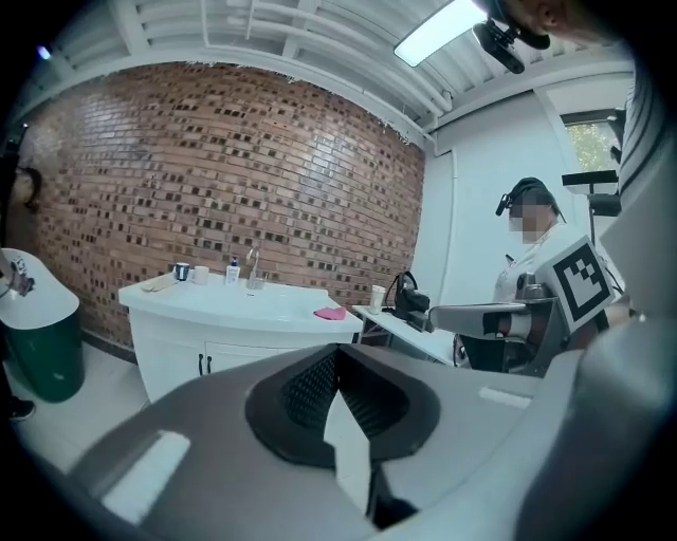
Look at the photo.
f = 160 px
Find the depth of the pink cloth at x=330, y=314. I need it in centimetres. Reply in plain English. I'd say 77cm.
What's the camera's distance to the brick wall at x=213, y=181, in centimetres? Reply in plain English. It's roughly 75cm from the lens.
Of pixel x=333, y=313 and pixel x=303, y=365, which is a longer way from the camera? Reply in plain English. pixel x=333, y=313
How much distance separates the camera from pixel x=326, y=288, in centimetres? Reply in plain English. Its depth is about 117cm.
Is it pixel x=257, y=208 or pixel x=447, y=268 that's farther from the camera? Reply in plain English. It would be pixel x=447, y=268.
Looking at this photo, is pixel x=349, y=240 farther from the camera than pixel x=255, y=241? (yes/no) Yes.
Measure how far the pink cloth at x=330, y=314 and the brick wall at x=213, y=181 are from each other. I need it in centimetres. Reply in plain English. Close to 105cm.
